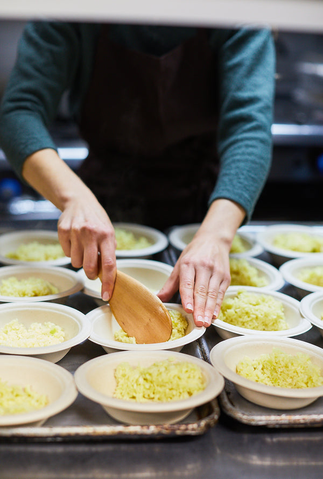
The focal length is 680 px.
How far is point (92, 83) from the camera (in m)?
1.182
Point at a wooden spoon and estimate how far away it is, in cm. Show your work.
Position in the image: (139, 310)
Endpoints: (100, 269), (163, 341)
Size in pixels = sqrt((163 - 100)**2 + (341 - 269)**2) = 96 px
Real size ~ 12.8 cm
Depth = focal length * real size / size in pixels = 680 * 12.8 / 96 = 90.7 cm
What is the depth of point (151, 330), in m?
0.890
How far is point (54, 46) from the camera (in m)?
1.070
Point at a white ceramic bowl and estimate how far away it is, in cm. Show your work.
Position in the image: (146, 411)
Endpoints: (75, 381), (218, 393)
Size in pixels = sqrt((218 - 75)**2 + (393 - 381)**2) = 144 px
Real size ~ 16.0 cm
Depth = focal length * real size / size in pixels = 680 * 16.0 / 144 = 75.6 cm
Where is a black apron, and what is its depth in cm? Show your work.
Position in the image: (151, 132)
Endpoints: (149, 224), (151, 55)
Size in pixels = sqrt((151 - 149)**2 + (224 - 55)**2) = 169 px
Real size ~ 30.3 cm
Depth = focal length * real size / size in pixels = 680 * 30.3 / 169 = 121.9 cm
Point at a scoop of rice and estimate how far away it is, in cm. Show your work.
Position in the image: (159, 381)
Endpoints: (117, 383), (205, 380)
Size in pixels = sqrt((205 - 117)**2 + (383 - 380)**2) = 88 px
Real size ~ 10.2 cm
Depth = focal length * real size / size in pixels = 680 * 10.2 / 88 = 78.8 cm
